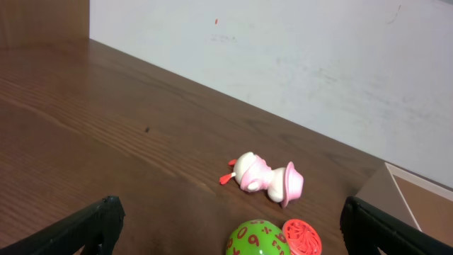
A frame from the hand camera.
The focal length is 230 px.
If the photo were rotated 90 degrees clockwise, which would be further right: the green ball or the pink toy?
the pink toy
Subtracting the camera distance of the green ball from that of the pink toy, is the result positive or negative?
positive
